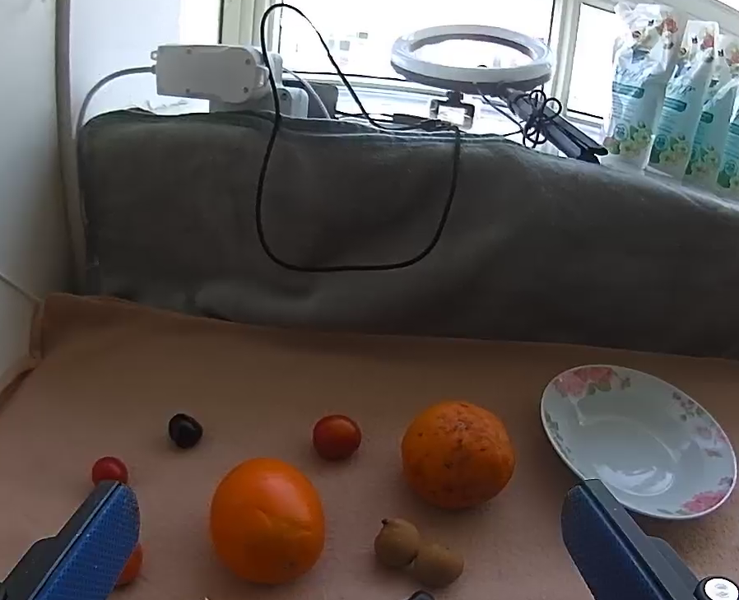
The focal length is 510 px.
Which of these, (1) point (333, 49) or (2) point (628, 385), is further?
(1) point (333, 49)

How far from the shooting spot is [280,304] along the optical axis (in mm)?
455

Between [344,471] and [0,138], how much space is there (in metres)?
0.375

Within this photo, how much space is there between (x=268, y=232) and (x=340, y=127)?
108 millimetres

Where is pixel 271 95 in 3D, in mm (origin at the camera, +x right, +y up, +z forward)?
(-81, 174, 399)

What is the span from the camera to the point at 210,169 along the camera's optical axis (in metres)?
0.413

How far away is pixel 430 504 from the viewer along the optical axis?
313 millimetres

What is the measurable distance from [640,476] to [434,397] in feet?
0.606

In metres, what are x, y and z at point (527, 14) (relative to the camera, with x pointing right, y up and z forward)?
(0.383, 0.693, 1.040)

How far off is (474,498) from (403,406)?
0.394 feet

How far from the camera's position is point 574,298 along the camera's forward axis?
1.485 ft

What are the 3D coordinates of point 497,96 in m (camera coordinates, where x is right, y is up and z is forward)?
(0.167, 0.266, 0.609)

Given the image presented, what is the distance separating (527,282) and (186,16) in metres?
0.797

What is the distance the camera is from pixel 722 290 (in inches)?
17.81

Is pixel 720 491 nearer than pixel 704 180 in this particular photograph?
Yes

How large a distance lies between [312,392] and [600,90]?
43.90 inches

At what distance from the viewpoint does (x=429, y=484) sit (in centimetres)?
29.6

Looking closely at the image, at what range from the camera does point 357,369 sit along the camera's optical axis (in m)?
0.438

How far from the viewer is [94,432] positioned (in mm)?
330

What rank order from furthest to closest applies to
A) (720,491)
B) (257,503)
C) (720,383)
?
(720,383) > (720,491) > (257,503)

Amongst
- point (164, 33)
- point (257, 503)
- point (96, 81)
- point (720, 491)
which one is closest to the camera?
point (257, 503)

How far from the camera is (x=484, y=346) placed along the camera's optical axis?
468mm

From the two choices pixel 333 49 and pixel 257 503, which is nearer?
pixel 257 503
